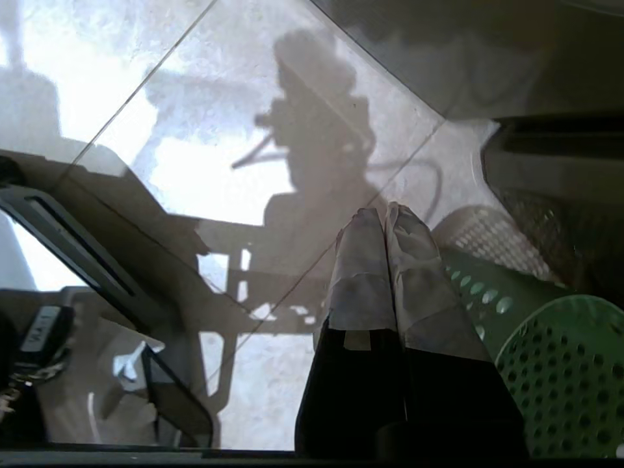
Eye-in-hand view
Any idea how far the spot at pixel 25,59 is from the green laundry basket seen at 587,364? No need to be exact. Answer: 0.83 m
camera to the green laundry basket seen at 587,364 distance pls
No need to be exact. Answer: 0.54 m
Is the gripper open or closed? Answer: Closed
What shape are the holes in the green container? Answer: Round or oval
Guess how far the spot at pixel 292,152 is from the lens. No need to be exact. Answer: 0.61 m
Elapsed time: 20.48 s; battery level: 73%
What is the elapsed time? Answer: 20.48 s
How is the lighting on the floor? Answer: It is uneven, with bright glare patches and dark shadows.
